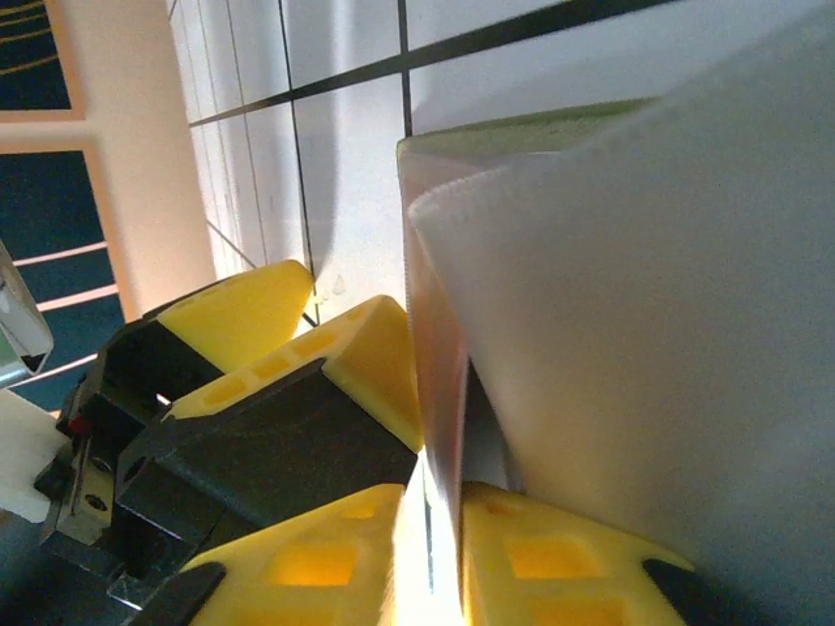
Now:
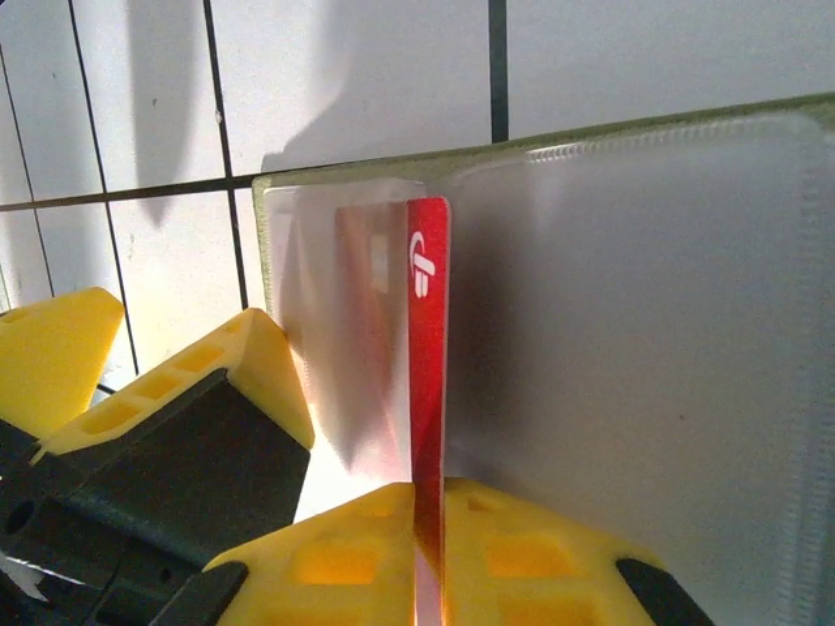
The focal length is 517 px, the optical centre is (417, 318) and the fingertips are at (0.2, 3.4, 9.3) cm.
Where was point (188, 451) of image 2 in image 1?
[272, 437]
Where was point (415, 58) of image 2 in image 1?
out of view
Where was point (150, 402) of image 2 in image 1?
[256, 382]
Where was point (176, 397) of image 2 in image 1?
[276, 380]
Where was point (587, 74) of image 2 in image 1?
out of view
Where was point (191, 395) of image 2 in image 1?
[286, 382]
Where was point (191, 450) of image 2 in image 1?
[276, 436]
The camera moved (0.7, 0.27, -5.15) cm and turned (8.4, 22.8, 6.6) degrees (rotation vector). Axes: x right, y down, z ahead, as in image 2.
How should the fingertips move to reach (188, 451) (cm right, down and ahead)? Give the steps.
In image 1: (272, 437)
Lens distortion: small
Without the rotation = (272, 437) rotated by (-8.4, -22.8, -6.6) degrees = (15, 595)
Parallax in x = 15 - 188 = -173 px
Pixels from centre = 15 - 417 = -402 px
Depth = (focal length * move right - pixels from centre * move ahead) / parallax = (517 * 0.7 - (-402) * (-5.15)) / (-173) = (361.9 - 2070.3) / (-173) = -1708.4 / (-173) = 9.9 cm
Right of the camera = (x - centre x) * depth / focal length = (188 - 417) * 9.9 / 517 = -4.4 cm
Down from the camera = (y - centre y) * depth / focal length = (451 - 318) * 9.9 / 517 = 2.5 cm
From the fingertips = (right, down, depth) - fingertips = (-4.4, 2.5, 9.9) - (0.2, 3.4, 9.3) = (-4.6, -0.9, 0.6) cm
Between the fingers? maybe
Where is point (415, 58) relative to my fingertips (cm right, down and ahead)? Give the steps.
In image 1: out of view, so can't triangulate
Depth by eye: about 11.4 cm
Right of the camera = (x - centre x) * depth / focal length = (415 - 417) * 11.4 / 517 = 0.0 cm
Down from the camera = (y - centre y) * depth / focal length = (58 - 318) * 11.4 / 517 = -5.7 cm
From the fingertips = (right, down, depth) - fingertips = (0.0, -5.7, 11.4) - (0.2, 3.4, 9.3) = (-0.2, -9.1, 2.1) cm
Between the fingers? no
